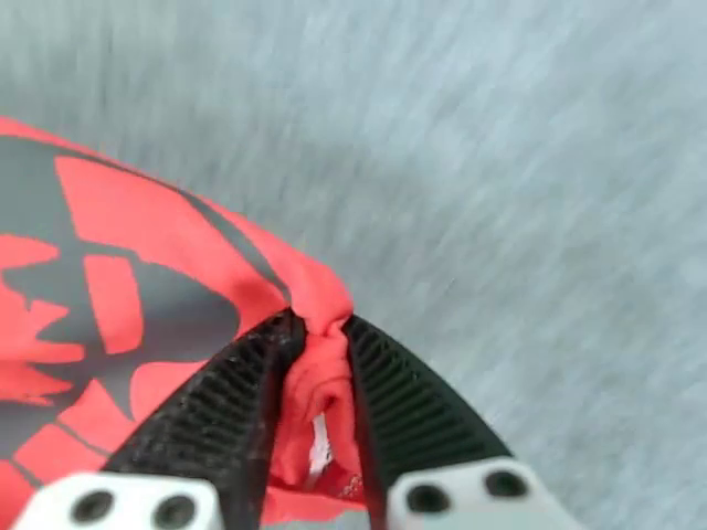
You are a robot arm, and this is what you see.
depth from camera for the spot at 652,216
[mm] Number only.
226
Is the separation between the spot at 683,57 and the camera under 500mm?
Yes.
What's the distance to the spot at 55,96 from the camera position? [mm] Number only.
191
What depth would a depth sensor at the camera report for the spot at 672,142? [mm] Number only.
224
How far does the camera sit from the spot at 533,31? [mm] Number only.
212
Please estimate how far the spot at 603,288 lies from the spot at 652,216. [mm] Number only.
39
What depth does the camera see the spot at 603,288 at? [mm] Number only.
226
